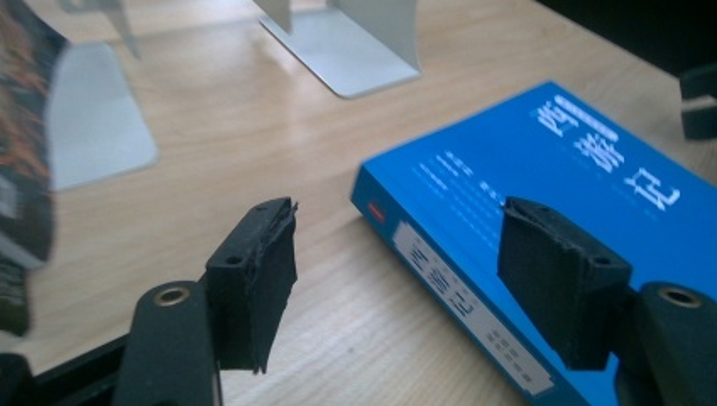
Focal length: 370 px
- true distance point (535, 318) to point (585, 237): 0.022 metres
- true distance point (607, 307) to point (562, 237): 0.015 metres
- true distance point (656, 53) to point (131, 180): 0.677 metres
- sensor-to-point (396, 296) distance: 0.182 metres
- point (131, 180) distance to camera: 0.199 metres
- camera-to-point (656, 53) distance: 0.525 metres
- point (535, 318) depth: 0.084 metres
